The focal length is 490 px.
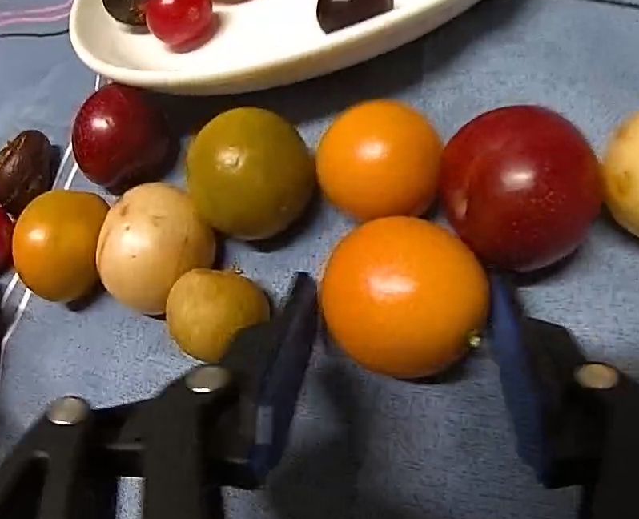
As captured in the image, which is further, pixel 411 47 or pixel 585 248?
pixel 411 47

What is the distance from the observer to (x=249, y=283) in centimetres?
13.6

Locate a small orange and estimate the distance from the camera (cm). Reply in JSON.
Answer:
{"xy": [403, 296], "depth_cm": 10.2}

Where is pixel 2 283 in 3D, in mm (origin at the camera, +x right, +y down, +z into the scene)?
(-144, 18, 190)

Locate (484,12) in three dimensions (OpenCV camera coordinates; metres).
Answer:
(0.062, -0.095, 0.165)

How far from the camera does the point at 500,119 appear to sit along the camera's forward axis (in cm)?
10.9

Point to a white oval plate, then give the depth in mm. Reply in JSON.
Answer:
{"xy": [281, 61], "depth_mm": 140}

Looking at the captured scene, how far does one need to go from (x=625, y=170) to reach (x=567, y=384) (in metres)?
0.057

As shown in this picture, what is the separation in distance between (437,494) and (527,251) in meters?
0.063

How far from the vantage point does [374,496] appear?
4.43 inches

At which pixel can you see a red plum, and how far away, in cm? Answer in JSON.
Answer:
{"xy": [521, 184], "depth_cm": 9.9}

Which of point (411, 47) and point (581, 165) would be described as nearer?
point (581, 165)

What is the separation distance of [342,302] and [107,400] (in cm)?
9.3

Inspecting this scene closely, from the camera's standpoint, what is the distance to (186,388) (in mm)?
83

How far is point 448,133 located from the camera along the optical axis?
0.150 meters

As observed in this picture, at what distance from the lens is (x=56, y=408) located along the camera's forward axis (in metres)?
0.077

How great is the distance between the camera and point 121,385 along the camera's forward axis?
0.149m

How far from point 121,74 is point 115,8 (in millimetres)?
69

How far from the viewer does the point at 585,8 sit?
0.152m

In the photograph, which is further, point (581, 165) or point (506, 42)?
point (506, 42)
